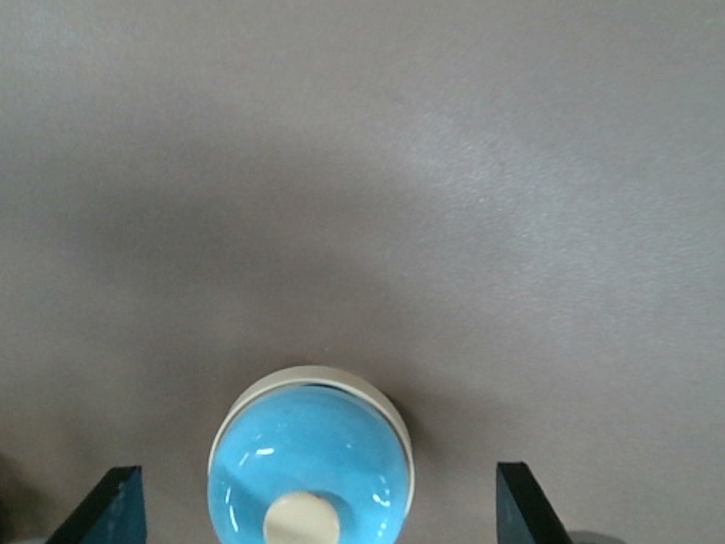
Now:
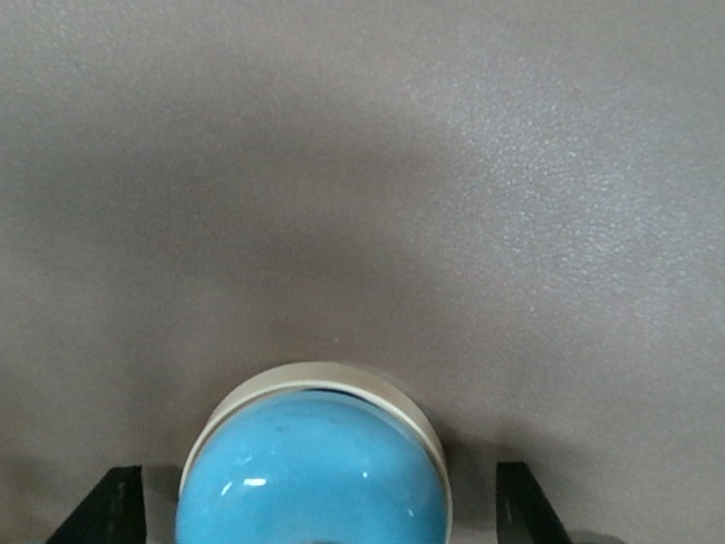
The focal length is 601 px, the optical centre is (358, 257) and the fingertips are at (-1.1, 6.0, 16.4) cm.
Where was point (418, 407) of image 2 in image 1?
[388, 399]
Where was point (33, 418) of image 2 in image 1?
[93, 409]
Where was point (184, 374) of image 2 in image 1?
[212, 374]
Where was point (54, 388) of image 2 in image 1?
[111, 385]
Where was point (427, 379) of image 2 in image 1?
[394, 376]
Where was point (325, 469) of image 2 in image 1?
[319, 440]
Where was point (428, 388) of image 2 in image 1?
[397, 385]
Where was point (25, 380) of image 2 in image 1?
[88, 379]
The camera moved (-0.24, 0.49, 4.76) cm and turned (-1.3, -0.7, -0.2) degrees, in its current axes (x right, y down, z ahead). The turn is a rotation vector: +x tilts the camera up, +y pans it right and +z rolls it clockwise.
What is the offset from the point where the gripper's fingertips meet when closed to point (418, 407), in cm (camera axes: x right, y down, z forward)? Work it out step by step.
Same point in image 1: (388, 399)
Lens distortion: small
Corrected for the turn = (388, 399) rotated by (1.3, 0.7, 0.2) degrees = (395, 385)
Shift in x = 395 − 418 = -23 px
Pixels from centre = 395 − 358 = 37 px
Depth = (focal length × move right − pixels from centre × move ahead) ÷ shift = (601 × (-0.24) − 37 × 4.76) ÷ (-23) = (-144.24 − 176.12) ÷ (-23) = -320.36 ÷ (-23) = 13.9 cm
Right of the camera = (x − centre x) × depth ÷ focal length = (418 − 358) × 13.9 ÷ 601 = 1.4 cm
Down from the camera = (y − centre y) × depth ÷ focal length = (407 − 257) × 13.9 ÷ 601 = 3.5 cm
Offset = (right, down, depth) − fingertips = (1.4, 3.5, 13.9) − (-1.1, 6.0, 16.4) = (2.5, -2.5, -2.5) cm
Between the fingers? no
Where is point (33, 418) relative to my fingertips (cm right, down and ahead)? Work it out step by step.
Same point in image 1: (93, 409)
Lens distortion: small
Corrected for the turn = (93, 409) rotated by (1.3, 0.7, 0.2) degrees = (103, 393)
Shift in x = 103 − 33 = 70 px
Pixels from centre = 103 − 358 = -255 px
Depth = (focal length × move right − pixels from centre × move ahead) ÷ shift = (601 × (-0.24) − (-255) × 4.76) ÷ 70 = (-144.24 − (-1213.8)) ÷ 70 = 1069.56 ÷ 70 = 15.3 cm
Right of the camera = (x − centre x) × depth ÷ focal length = (33 − 358) × 15.3 ÷ 601 = -8.3 cm
Down from the camera = (y − centre y) × depth ÷ focal length = (418 − 257) × 15.3 ÷ 601 = 4.1 cm
Offset = (right, down, depth) − fingertips = (-8.3, 4.1, 15.3) − (-1.1, 6.0, 16.4) = (-7.2, -1.9, -1.1) cm
Between the fingers? no
